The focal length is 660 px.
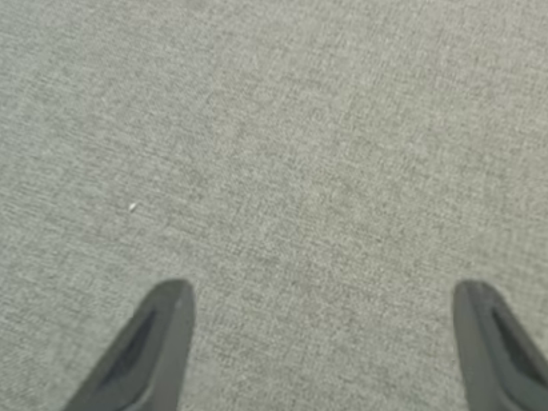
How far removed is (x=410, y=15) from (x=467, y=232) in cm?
9.3

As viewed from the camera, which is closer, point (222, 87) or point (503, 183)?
point (503, 183)

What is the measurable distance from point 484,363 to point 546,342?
0.262 ft

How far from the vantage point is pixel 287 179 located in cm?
18.0

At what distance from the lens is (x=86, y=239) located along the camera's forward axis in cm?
16.9

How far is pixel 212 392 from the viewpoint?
14.8 centimetres

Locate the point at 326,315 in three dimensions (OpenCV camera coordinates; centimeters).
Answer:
(1.3, 2.7, 15.7)

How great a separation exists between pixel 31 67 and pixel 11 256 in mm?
67

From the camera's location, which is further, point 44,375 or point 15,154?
point 15,154

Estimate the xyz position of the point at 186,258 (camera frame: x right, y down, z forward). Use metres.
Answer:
(-0.022, 0.014, 0.165)

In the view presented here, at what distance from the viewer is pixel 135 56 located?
20.8 cm

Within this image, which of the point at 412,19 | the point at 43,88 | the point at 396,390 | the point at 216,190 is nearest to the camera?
the point at 396,390

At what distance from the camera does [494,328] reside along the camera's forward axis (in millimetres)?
87

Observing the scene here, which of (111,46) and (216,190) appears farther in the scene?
(111,46)

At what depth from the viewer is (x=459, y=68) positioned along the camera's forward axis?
0.211m

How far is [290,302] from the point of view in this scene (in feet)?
0.521

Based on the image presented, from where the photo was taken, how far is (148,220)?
17.2 cm

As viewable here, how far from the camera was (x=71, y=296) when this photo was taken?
160 mm

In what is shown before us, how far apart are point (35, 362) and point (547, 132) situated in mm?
155

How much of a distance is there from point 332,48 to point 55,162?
9.3 centimetres

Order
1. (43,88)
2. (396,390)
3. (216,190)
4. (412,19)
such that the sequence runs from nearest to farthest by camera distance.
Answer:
(396,390) → (216,190) → (43,88) → (412,19)

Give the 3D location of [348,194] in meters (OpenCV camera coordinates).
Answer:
(0.020, -0.003, 0.177)

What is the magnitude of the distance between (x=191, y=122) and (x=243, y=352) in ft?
0.238
